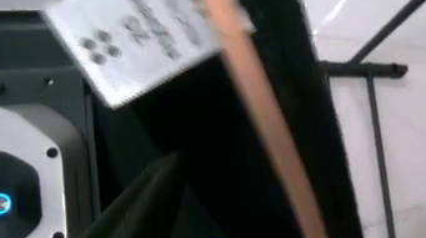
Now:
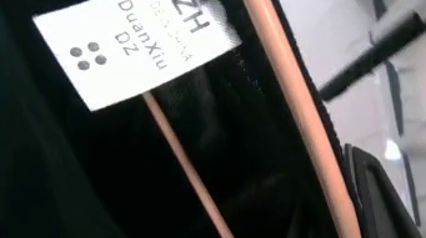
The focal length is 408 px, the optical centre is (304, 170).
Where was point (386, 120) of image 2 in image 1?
out of view
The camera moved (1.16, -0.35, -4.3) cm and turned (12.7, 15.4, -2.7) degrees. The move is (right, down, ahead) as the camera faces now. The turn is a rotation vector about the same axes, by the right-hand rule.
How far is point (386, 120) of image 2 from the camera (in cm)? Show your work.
Same point in image 1: out of view, so can't triangulate
Estimated depth ≈ 175.0 cm
